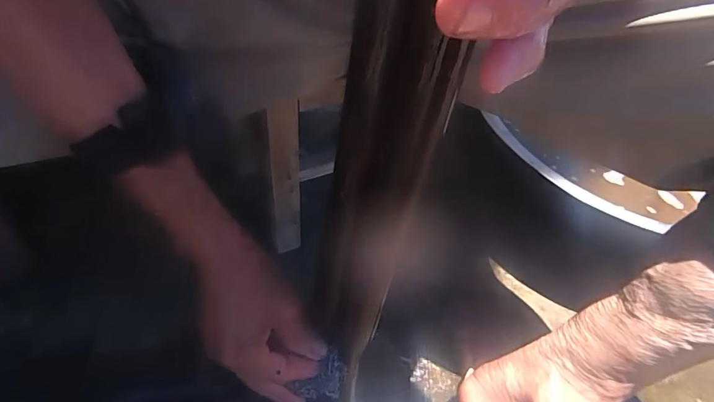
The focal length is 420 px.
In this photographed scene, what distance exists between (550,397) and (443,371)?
14.1cm

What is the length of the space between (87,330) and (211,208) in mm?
330

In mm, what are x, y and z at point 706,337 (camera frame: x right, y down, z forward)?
(231, 90, 276)

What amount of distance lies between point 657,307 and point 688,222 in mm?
64

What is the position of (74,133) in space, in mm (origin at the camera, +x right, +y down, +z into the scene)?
(-149, -36, 220)

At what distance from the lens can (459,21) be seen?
0.094 metres

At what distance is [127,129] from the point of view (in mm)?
233

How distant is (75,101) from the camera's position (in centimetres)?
21.0

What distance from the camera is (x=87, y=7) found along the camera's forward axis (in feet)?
0.735

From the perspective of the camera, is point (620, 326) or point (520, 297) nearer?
point (620, 326)

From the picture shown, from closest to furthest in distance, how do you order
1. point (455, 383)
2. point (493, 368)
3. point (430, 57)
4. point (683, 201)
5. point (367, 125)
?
point (430, 57) → point (367, 125) → point (493, 368) → point (455, 383) → point (683, 201)

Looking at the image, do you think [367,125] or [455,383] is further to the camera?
[455,383]

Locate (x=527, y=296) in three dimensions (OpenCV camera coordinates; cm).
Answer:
(22.0, 12.3, 54.0)

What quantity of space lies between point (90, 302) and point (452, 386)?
0.423 metres

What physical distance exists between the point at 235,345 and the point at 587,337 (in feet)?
0.871

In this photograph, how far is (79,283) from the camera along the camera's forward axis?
49.7cm

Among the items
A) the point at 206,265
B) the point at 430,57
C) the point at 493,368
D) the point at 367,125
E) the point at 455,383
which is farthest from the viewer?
the point at 455,383

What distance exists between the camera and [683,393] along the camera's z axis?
467 millimetres

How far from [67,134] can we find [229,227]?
0.101m

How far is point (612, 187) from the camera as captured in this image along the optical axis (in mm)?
651

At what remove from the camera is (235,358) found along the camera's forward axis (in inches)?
10.66

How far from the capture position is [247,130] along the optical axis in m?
0.380

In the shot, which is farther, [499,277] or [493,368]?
[499,277]
